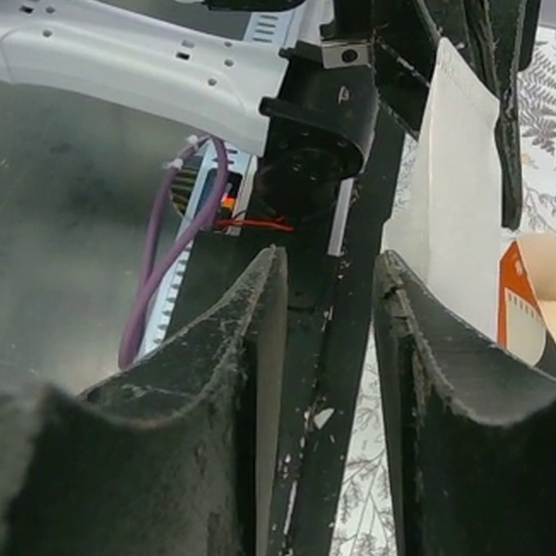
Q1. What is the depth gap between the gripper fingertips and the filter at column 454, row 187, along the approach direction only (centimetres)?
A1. 2.5 centimetres

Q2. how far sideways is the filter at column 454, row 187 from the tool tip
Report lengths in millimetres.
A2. Right 32 millimetres

